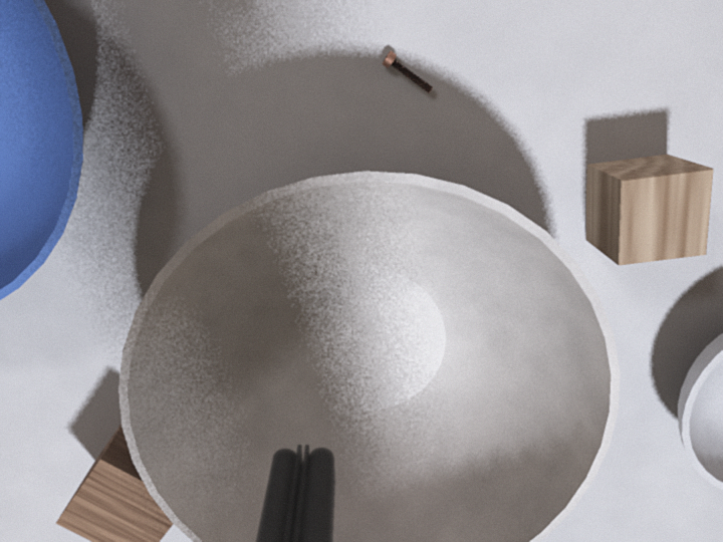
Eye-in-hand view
> How far off is the bolt at pixel 406,71 from the point at 449,524? A rough figure will do. Tell me briefly.
About 18 cm.
> Estimate the real-world distance between the bowl at pixel 373,364 and the cube at pixel 114,501. A rough figure will do. Tell me briefly.
12 cm or so.
> how far apart the point at 521,114 and the point at 601,484
A rough figure will do. Tell me briefly.
Close to 18 cm.
> how far away is the point at 545,305 from the point at 505,469
A rough figure will do. Tell me briefly.
Approximately 7 cm.
> Between the point at 410,106 and the point at 42,310, how far is it? A rough figure will do. Tell me briefly.
Around 18 cm.
> What's the camera depth reading for the cube at pixel 114,501? A rough figure will do. Answer in a sentence.
That's 23 cm.
